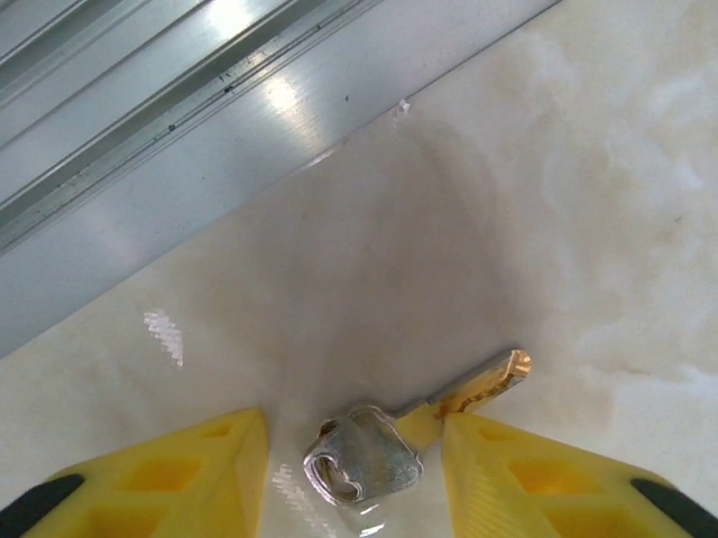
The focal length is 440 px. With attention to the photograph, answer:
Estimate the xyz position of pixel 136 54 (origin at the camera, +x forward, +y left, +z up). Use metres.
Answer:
(0.091, 0.045, 0.046)

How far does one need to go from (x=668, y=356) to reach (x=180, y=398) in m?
0.106

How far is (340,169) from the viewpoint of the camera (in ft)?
0.276

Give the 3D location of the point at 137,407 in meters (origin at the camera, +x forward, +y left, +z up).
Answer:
(0.094, 0.046, -0.029)

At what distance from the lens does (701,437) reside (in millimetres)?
100

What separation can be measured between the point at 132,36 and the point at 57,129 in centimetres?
2.6

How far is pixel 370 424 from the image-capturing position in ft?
0.312

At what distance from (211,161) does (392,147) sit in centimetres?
3.7

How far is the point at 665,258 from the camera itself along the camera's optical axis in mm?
90

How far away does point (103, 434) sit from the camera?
0.313ft

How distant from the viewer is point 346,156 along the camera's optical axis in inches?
3.29

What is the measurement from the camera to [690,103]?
8.3 cm

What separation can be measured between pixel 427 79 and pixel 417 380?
0.061m

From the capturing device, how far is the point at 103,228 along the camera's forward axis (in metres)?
0.092

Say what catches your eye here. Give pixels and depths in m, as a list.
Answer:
- key (387, 454): 0.098 m
- table (505, 224): 0.087 m
- aluminium rail (168, 146): 0.091 m
